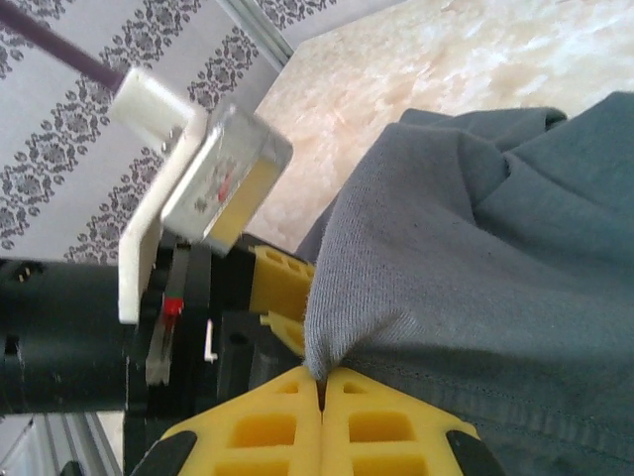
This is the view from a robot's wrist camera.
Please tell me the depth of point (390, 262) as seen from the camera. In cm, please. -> Relative to the camera, point (390, 262) sits at a depth of 10.9cm.
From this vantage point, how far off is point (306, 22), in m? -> The camera sees point (306, 22) at a depth of 0.712m.
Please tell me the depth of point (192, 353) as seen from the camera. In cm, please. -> The range from the camera to point (192, 353) is 13.5cm.
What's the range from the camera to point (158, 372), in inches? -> The estimated depth of point (158, 372) from the camera is 4.8in.
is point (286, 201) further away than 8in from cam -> yes
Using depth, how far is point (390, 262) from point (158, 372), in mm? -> As the crow flies, point (390, 262) to point (158, 372) is 80mm.
